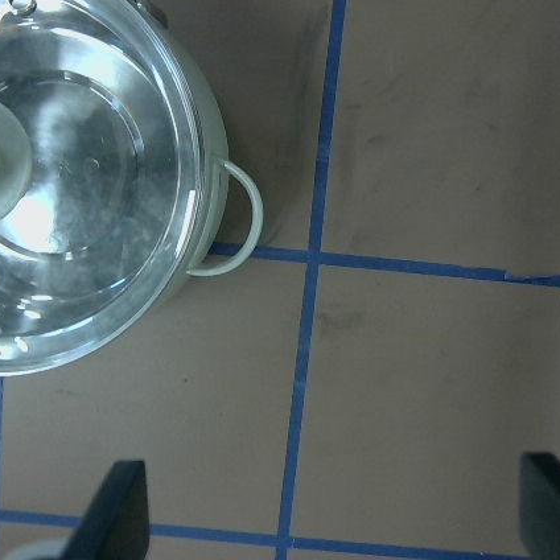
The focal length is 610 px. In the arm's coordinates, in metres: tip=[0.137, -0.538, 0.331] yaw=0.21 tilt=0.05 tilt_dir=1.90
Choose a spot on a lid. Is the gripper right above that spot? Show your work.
Lid: at (35, 256)
Spot straight below the gripper: (302, 296)
Offset right in the picture ≈ -0.171 m
Offset up in the picture ≈ 0.043 m
Picture right, in the arm's axes = (cos(yaw), sin(yaw)) = (cos(0.21), sin(0.21)) = (0.978, 0.208)
Picture up, in the arm's axes = (-sin(yaw), cos(yaw)) = (-0.208, 0.978)
Move = offset right * picture right + offset up * picture up = -0.171 * (0.978, 0.208) + 0.043 * (-0.208, 0.978) = (-0.176, 0.006) m
Target = tip + move = (0.137, -0.538) + (-0.176, 0.006) = (-0.039, -0.532) m
Distance to move = sqrt((-0.176)^2 + 0.006^2) = 0.176 m
Lined up (within 0.02 m)? 0.176 >= 0.02, so no
